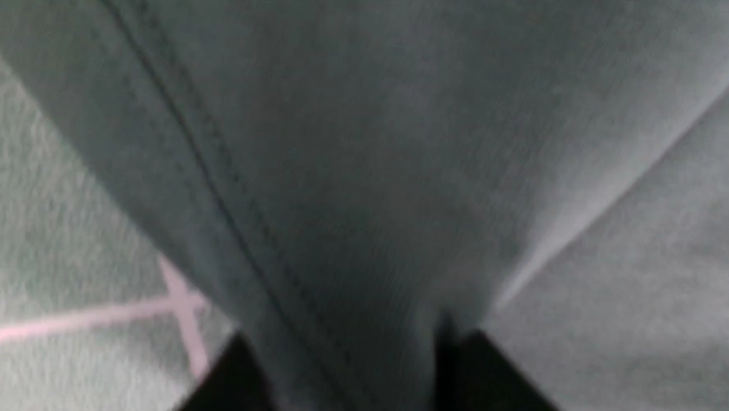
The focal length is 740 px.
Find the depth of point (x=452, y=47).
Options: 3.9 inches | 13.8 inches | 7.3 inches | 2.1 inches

3.9 inches

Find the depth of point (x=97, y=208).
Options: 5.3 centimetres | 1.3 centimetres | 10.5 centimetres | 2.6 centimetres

10.5 centimetres

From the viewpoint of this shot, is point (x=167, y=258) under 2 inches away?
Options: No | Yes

No

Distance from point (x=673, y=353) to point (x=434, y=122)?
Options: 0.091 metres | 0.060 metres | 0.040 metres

0.060 metres

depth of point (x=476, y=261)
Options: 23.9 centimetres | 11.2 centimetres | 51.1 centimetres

11.2 centimetres

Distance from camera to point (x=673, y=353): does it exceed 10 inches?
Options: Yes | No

No

